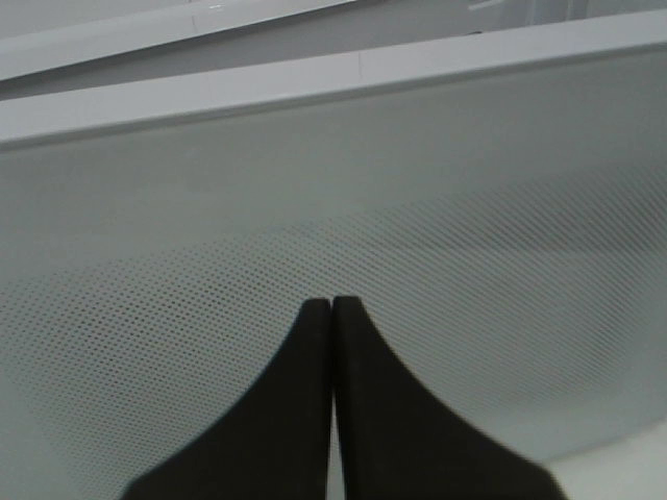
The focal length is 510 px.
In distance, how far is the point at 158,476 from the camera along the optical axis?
57 mm

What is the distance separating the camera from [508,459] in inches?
2.39

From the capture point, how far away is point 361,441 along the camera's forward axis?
0.228 ft

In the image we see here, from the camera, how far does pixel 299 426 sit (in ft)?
0.227

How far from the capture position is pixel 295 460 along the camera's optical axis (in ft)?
0.198

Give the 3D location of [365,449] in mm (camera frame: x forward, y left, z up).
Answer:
(67, -4, -29)

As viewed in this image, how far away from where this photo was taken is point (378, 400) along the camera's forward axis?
3.01 inches

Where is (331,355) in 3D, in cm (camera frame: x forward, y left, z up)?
(9.9, 0.0, -2.5)

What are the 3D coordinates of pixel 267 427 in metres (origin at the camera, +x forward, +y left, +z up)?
(0.069, 0.009, -0.027)

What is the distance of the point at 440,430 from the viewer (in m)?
0.068

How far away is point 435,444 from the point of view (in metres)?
0.064

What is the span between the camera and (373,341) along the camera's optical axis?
9.6 centimetres

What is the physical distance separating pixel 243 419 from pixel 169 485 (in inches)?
0.69
